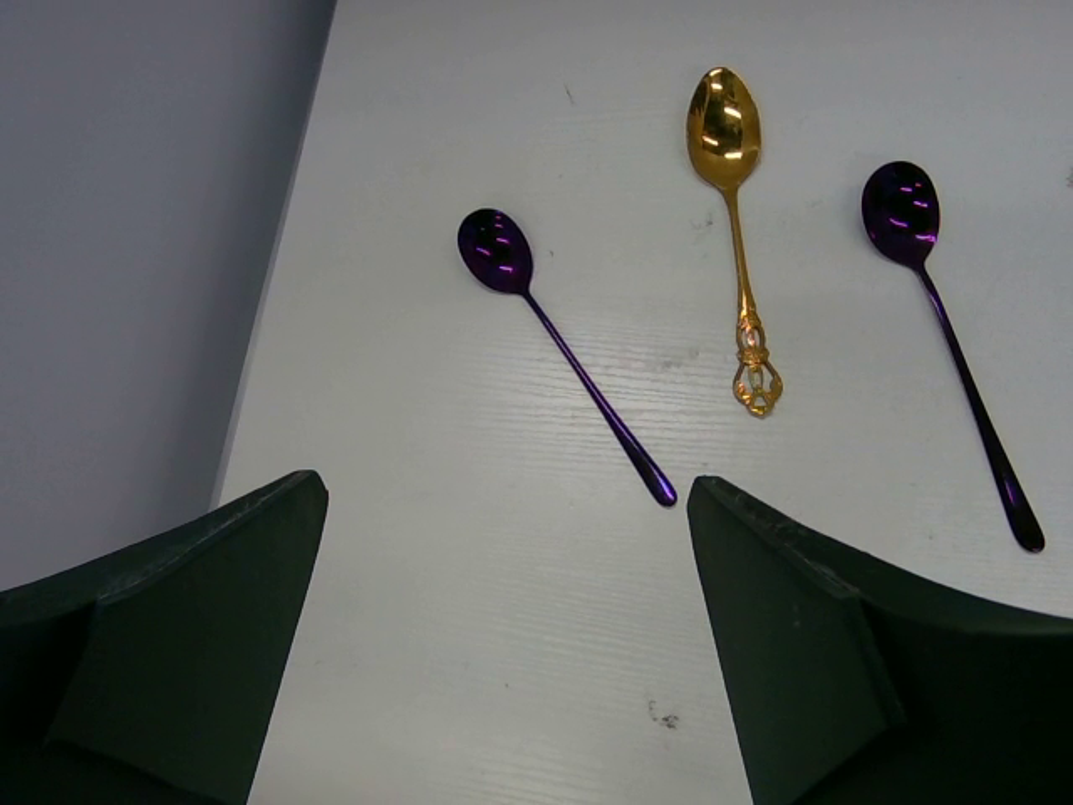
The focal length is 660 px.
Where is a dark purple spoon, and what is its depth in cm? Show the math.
Location: (493, 247)
Opposite edges: (471, 215), (665, 505)
Span in the image = √((665 − 471)² + (505 − 215)²) = 349 px
True span ≈ 20.4 cm
Distance = focal length × true span ÷ span in the image = 660 × 20.4 ÷ 349 = 38.6 cm
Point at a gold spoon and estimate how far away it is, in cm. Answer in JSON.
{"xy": [725, 118], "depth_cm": 37.0}
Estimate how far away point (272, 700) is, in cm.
12.2
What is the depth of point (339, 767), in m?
0.351
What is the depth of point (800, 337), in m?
0.355
